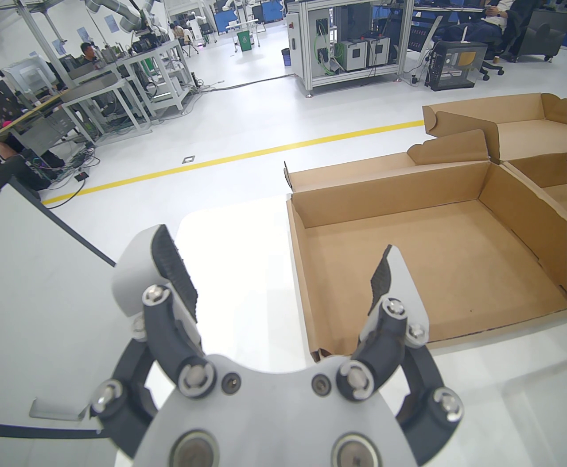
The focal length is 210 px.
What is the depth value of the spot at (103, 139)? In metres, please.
3.164 m

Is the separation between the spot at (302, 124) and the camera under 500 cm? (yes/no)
yes

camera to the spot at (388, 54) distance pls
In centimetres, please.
241.1 cm

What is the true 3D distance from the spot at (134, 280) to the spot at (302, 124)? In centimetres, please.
250.5 cm

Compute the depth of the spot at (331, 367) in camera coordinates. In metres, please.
0.064 m

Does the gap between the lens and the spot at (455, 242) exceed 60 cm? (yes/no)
no

